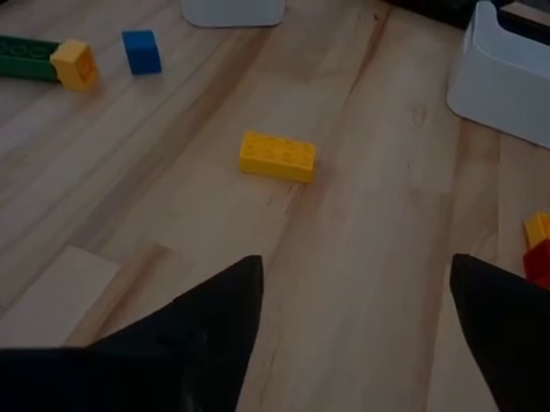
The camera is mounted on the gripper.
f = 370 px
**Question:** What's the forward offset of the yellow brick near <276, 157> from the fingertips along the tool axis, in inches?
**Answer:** Roughly 8.7 in.

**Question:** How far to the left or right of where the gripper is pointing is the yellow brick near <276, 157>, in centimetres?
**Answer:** 5.5 cm left.

